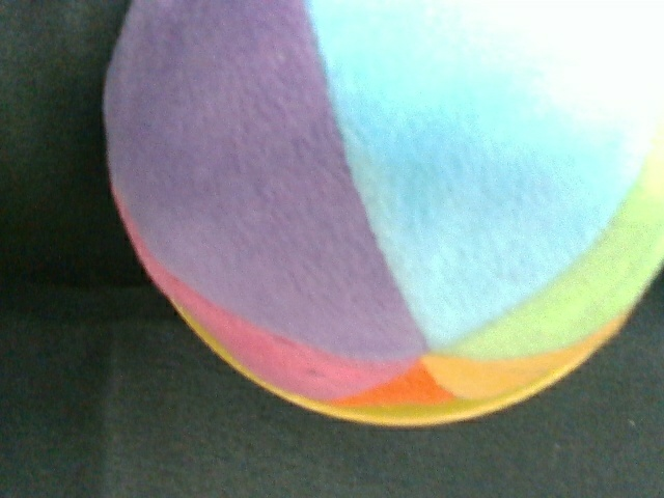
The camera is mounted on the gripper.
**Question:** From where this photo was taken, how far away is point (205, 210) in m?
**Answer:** 0.089 m

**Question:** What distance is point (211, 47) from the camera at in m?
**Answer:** 0.085 m

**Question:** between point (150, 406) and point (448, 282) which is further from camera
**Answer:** Point (150, 406)

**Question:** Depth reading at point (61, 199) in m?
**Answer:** 0.184 m

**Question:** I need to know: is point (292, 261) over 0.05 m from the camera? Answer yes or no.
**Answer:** Yes

